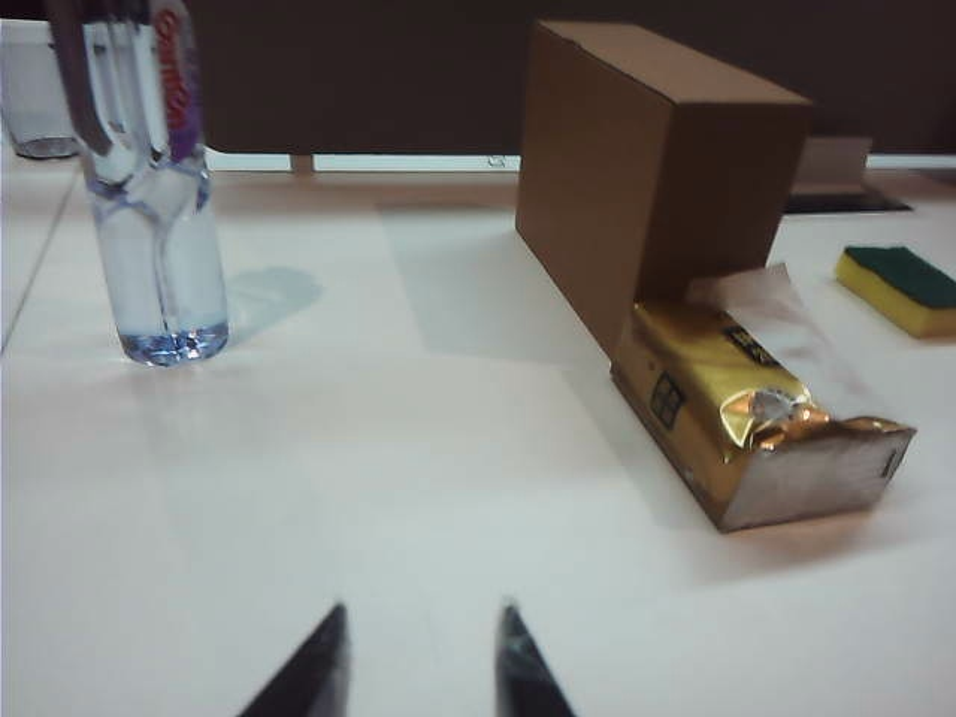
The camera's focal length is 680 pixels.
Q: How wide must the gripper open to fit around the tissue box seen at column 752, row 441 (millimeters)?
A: 81
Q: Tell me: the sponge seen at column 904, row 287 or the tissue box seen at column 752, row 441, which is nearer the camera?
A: tissue box
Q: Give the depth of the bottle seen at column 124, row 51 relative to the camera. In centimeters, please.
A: 31.2
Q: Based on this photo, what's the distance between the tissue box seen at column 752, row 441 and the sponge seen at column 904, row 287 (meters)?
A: 0.325
